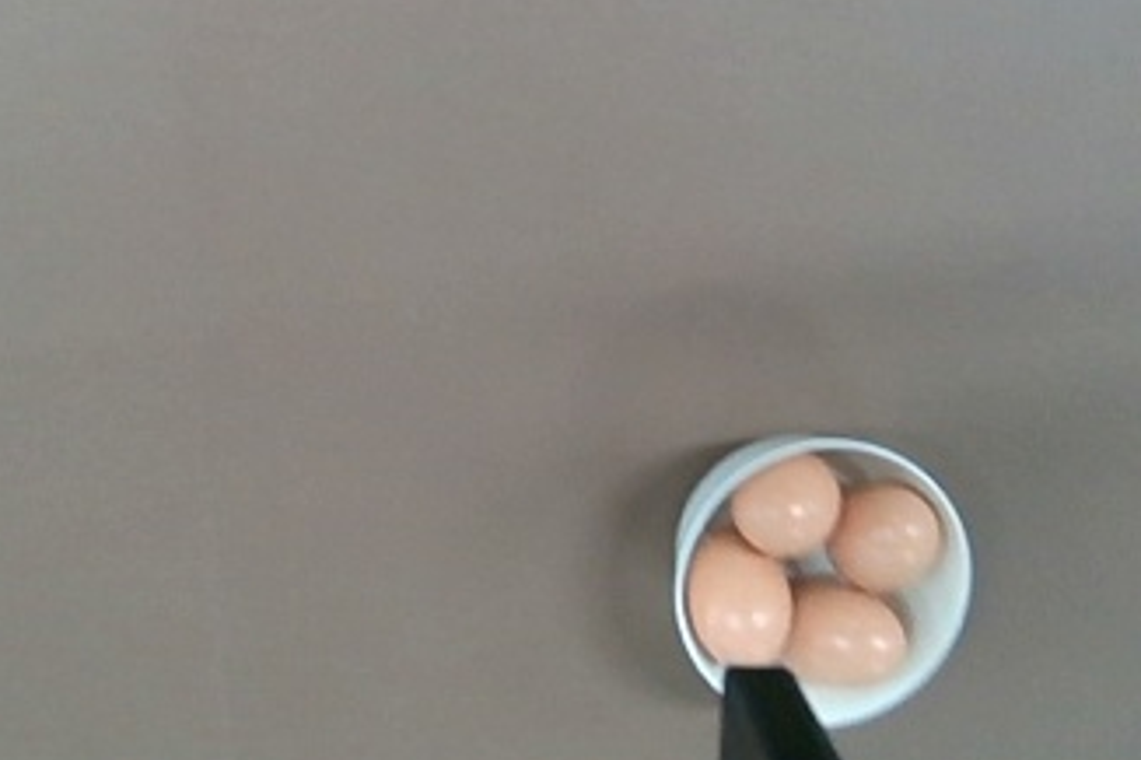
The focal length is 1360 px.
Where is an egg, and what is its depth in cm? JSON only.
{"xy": [785, 509], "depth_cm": 52.2}
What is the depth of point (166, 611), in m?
0.560
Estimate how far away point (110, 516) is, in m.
0.553
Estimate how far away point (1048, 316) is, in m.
0.568
